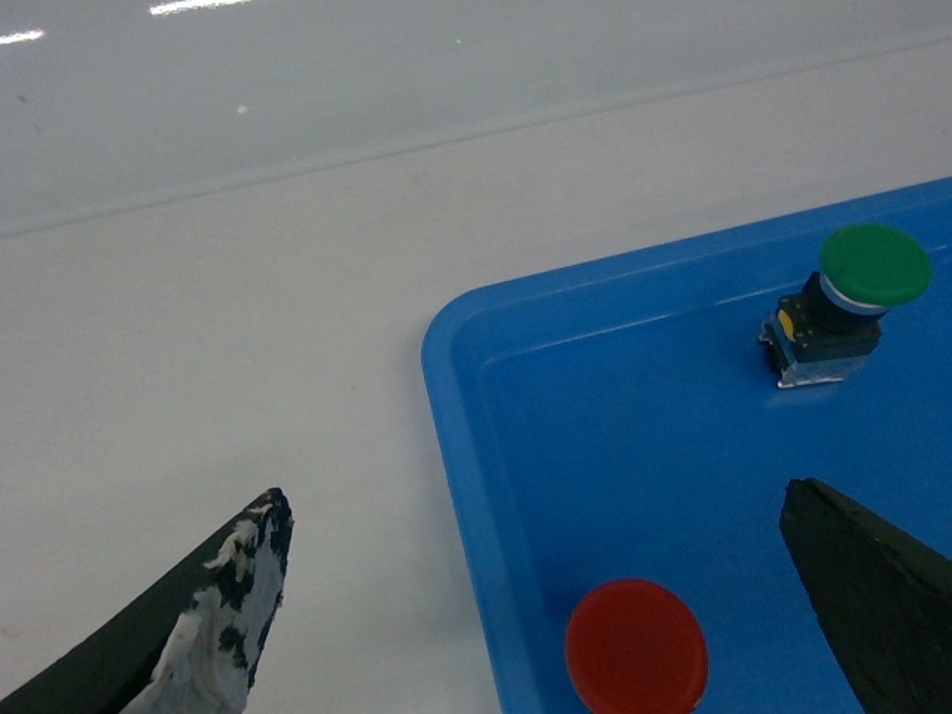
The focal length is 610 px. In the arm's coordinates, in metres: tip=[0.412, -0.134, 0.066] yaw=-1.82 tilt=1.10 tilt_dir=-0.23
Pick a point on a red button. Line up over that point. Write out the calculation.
Red button: at (635, 650)
Going straight down, the gripper lands at: (540, 644)
Error right in the picture ~ 0.024 m
Error up in the picture ~ -0.010 m
Picture right, in the arm's axes = (cos(yaw), sin(yaw)) = (cos(-1.82), sin(-1.82)) = (-0.247, -0.969)
Picture up, in the arm's axes = (-sin(yaw), cos(yaw)) = (0.969, -0.247)
Move = error right * picture right + error up * picture up = 0.024 * (-0.247, -0.969) + (-0.010) * (0.969, -0.247) = (-0.016, -0.021) m
Target = tip + move = (0.412, -0.134) + (-0.016, -0.021) = (0.396, -0.155) m
Distance to move = sqrt((-0.016)**2 + (-0.021)**2) = 0.026 m
Lined up before moving (within 0.02 m)? 0.026 >= 0.02, so no
